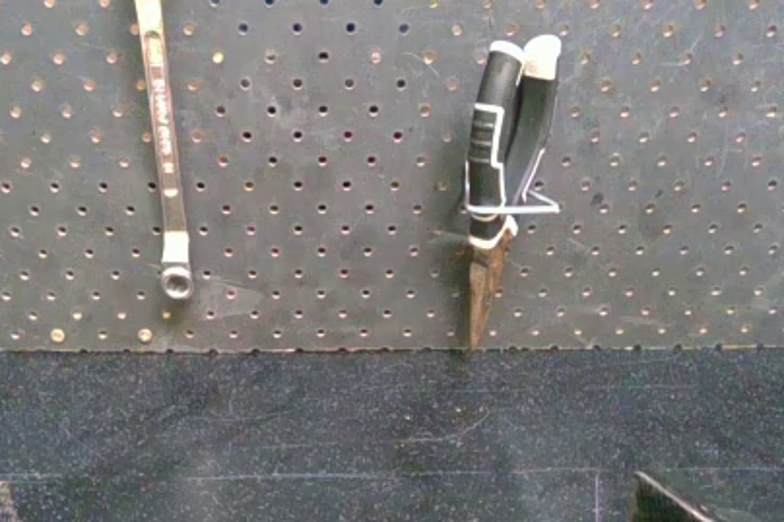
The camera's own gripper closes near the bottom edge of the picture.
Say the depth of the wrench at <160, 127>. Measure in centimetres. Format: JSON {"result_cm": 31.3}
Is the wrench at <160, 127> on the gripper's right or left side? Format: JSON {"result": "left"}
